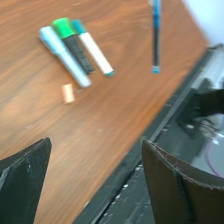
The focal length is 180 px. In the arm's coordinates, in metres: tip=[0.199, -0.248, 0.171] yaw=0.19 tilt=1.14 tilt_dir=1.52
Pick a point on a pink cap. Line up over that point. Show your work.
Pink cap: at (67, 93)
Going straight down, the gripper lands at: (51, 150)
Offset right in the image ≈ 0.019 m
Offset up in the image ≈ 0.094 m
Image right, in the arm's axes = (cos(yaw), sin(yaw)) = (cos(0.19), sin(0.19)) = (0.982, 0.189)
Image up, in the arm's axes = (-sin(yaw), cos(yaw)) = (-0.189, 0.982)
Move = offset right × image right + offset up × image up = 0.019 × (0.982, 0.189) + 0.094 × (-0.189, 0.982) = (0.001, 0.096) m
Target = tip + move = (0.199, -0.248) + (0.001, 0.096) = (0.200, -0.152) m
Distance to move = √(0.001² + 0.096²) = 0.096 m
Lined up to begin with (within 0.02 m)? 0.096 ≥ 0.02, so no
